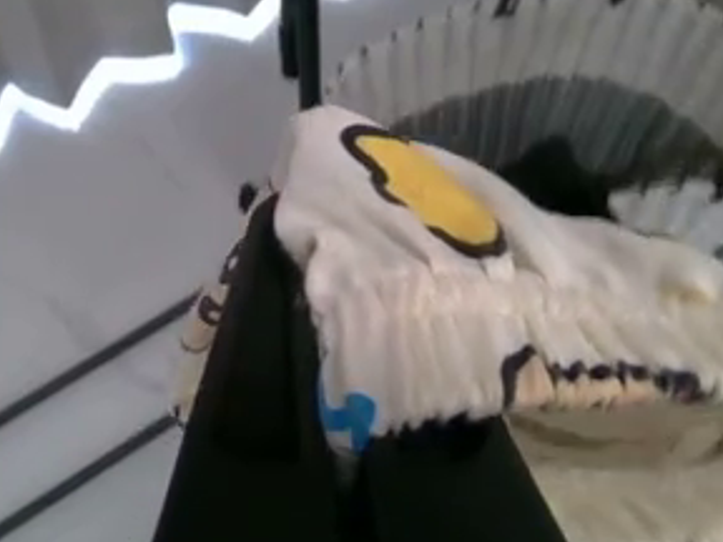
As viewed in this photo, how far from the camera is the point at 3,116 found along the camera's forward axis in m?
1.40

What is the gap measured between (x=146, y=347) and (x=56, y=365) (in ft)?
0.45

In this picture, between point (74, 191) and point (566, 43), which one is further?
point (74, 191)

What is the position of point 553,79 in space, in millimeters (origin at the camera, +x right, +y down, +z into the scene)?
(242, -247, 1087)

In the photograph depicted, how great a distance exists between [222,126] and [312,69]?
0.59 m

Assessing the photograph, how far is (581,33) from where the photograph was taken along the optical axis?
1026mm

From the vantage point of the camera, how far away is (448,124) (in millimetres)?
1086

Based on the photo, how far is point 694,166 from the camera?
108.5 cm

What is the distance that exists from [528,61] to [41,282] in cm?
78.4

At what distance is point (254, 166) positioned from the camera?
1373 millimetres

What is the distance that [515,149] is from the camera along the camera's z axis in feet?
3.84

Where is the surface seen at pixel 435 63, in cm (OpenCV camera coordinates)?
(8.5, -24.7, 98.8)

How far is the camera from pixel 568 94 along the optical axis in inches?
43.72

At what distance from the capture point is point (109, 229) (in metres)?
1.29

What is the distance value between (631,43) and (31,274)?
3.000 ft

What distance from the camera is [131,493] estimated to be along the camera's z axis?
3.506 ft

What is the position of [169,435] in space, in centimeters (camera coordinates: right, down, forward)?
(-26.6, 22.8, 110.9)

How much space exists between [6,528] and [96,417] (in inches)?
7.25

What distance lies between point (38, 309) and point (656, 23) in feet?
3.06
